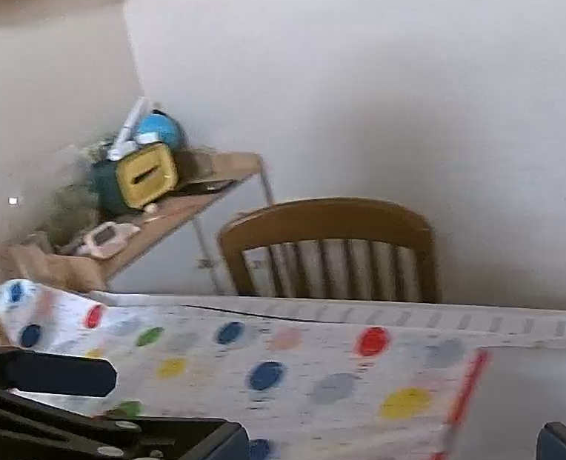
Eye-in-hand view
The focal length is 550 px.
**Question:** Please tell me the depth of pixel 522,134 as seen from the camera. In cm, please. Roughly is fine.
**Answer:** Its depth is about 111 cm.

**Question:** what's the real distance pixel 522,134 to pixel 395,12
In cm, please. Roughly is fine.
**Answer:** They're about 39 cm apart.

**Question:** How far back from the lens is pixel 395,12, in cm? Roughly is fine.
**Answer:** Approximately 114 cm.

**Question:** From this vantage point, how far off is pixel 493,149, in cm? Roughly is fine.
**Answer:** 116 cm from the camera.

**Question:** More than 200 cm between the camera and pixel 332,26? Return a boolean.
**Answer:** false

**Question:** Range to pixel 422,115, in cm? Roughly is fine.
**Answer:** Looks like 121 cm.

